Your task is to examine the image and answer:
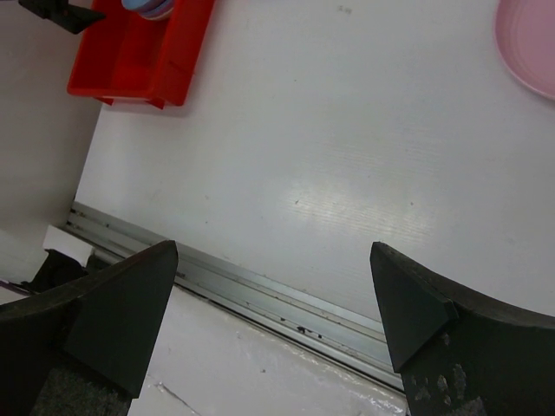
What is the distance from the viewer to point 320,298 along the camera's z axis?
16.20 inches

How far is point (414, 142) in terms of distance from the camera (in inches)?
15.11

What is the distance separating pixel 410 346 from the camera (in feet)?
0.332

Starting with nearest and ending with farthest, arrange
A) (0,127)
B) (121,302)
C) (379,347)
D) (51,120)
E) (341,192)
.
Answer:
(121,302), (379,347), (341,192), (0,127), (51,120)

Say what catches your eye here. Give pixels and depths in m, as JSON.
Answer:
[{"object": "countertop", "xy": [329, 155], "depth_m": 0.436}]

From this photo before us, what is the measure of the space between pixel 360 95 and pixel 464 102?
0.397ft

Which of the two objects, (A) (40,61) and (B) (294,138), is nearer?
(B) (294,138)

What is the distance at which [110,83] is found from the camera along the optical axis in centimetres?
74.0

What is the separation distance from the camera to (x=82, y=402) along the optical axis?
0.272ft

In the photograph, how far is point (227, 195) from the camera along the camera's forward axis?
1.684ft

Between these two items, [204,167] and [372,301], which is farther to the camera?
[204,167]

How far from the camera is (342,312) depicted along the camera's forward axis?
1.297 ft

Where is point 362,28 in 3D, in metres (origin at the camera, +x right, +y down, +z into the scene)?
(0.101, -0.233, 0.444)

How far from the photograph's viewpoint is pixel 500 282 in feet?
1.049

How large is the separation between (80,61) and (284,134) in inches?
19.91

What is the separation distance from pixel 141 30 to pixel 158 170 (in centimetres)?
33.2

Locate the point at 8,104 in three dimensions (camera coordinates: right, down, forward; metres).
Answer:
(-0.542, -0.198, 0.659)

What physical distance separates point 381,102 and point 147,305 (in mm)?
373
